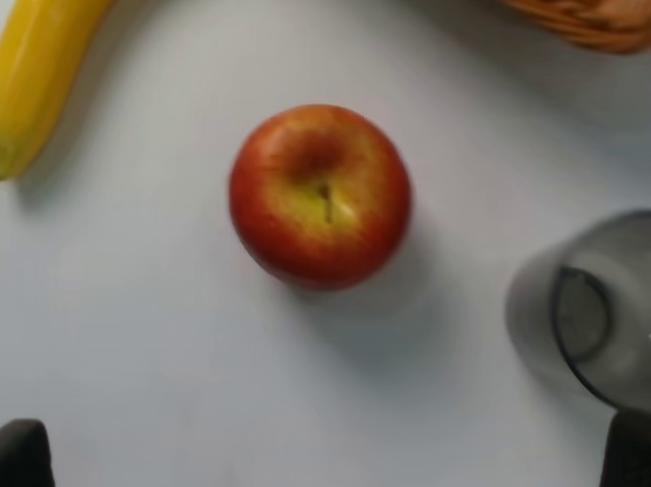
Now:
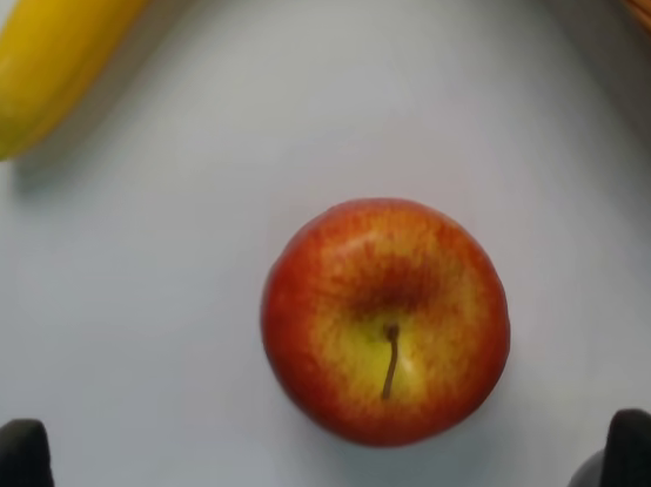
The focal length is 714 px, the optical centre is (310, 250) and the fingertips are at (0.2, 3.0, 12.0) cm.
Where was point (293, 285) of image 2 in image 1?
[244, 172]
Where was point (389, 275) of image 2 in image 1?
[307, 144]
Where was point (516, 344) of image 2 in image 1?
[436, 222]
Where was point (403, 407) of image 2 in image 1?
[347, 236]
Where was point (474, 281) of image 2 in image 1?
[367, 135]
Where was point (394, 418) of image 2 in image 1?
[343, 245]
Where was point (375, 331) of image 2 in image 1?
[313, 191]
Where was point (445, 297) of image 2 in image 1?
[351, 150]
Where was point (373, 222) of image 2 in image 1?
[287, 116]
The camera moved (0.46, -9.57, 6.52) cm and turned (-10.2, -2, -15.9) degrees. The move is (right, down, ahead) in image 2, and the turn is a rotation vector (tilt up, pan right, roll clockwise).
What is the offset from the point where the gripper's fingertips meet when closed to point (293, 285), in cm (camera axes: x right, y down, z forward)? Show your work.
Match in image 1: (244, 172)
Lens distortion: small
Without the rotation = (244, 172) rotated by (10.2, 2, 15.9) degrees = (309, 29)
Shift in y = 29 - 285 = -256 px
Pixels from centre = 29 - 250 = -221 px
Depth = (focal length × move down - pixels from centre × move ahead) / shift = (714 × (-9.57) - (-221) × 6.52) / (-256) = (-6832.98 - (-1440.92)) / (-256) = -5392.06 / (-256) = 21.1 cm
Right of the camera = (x - centre x) × depth / focal length = (293 - 310) × 21.1 / 714 = -0.5 cm
Down from the camera = (y - centre y) × depth / focal length = (285 - 250) × 21.1 / 714 = 1.0 cm
From the fingertips = (right, down, depth) - fingertips = (-0.5, 1.0, 21.1) - (0.2, 3.0, 12.0) = (-0.7, -2.0, 9.1) cm
Is that point where the fingertips would close? no
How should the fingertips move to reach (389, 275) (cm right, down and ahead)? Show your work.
Match in image 1: (307, 144)
Lens distortion: small
Without the rotation = (307, 144) rotated by (10.2, 2, 15.9) degrees = (381, 18)
Shift in y = 18 - 275 = -257 px
Pixels from centre = 18 - 250 = -232 px
Depth = (focal length × move down - pixels from centre × move ahead) / shift = (714 × (-9.57) - (-232) × 6.52) / (-257) = (-6832.98 - (-1512.64)) / (-257) = -5320.34 / (-257) = 20.7 cm
Right of the camera = (x - centre x) × depth / focal length = (389 - 310) × 20.7 / 714 = 2.3 cm
Down from the camera = (y - centre y) × depth / focal length = (275 - 250) × 20.7 / 714 = 0.7 cm
From the fingertips = (right, down, depth) - fingertips = (2.3, 0.7, 20.7) - (0.2, 3.0, 12.0) = (2.1, -2.3, 8.7) cm
Is that point where the fingertips would close? no
